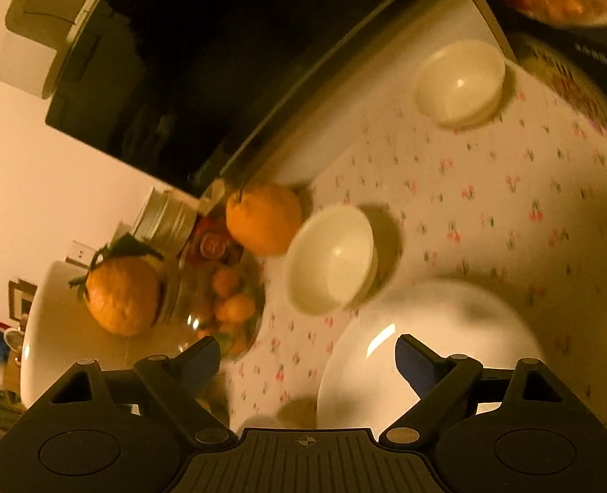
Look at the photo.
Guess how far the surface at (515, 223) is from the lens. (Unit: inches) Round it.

9 in

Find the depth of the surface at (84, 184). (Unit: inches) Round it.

23 in

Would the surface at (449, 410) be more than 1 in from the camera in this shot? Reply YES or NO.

YES

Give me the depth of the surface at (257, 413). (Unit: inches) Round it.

14 in

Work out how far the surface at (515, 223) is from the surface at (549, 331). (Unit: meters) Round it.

0.09 m

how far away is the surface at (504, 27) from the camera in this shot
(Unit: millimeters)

458 mm

